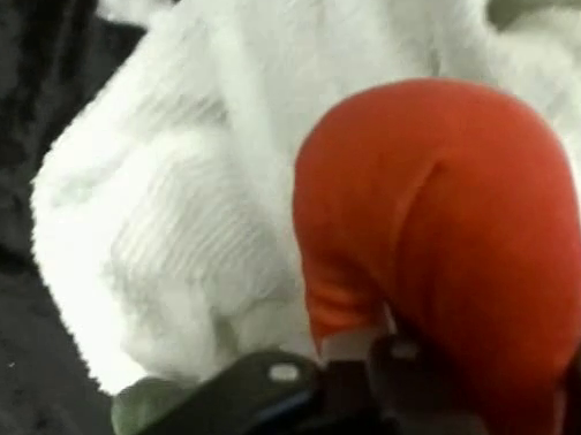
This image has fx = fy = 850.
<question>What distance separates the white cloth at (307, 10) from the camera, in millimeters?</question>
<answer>It's 224 mm away.</answer>
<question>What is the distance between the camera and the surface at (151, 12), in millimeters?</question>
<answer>It's roughly 247 mm from the lens.</answer>
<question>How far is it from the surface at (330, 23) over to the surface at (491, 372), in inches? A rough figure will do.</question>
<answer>~5 in</answer>
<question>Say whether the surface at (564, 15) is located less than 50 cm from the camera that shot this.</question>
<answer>yes</answer>
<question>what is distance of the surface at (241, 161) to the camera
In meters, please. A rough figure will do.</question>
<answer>Maybe 0.24 m.</answer>
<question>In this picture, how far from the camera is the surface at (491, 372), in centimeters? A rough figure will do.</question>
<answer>13 cm.</answer>
